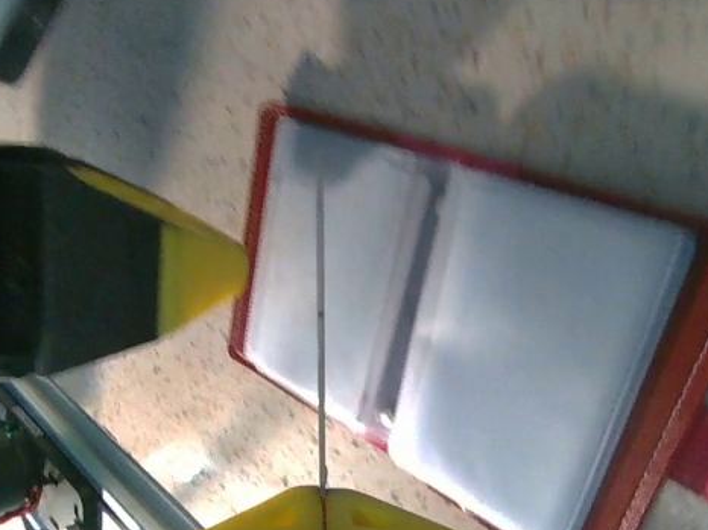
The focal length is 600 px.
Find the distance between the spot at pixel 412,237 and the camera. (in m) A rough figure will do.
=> 0.18 m
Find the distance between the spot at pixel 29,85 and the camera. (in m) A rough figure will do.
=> 0.35 m
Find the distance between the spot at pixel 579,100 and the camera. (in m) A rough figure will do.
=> 0.15 m
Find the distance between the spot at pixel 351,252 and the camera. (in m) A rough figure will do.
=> 0.19 m
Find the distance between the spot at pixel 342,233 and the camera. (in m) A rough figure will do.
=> 0.19 m
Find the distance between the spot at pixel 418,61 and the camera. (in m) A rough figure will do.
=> 0.18 m
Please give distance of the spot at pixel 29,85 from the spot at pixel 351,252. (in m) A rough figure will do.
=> 0.27 m
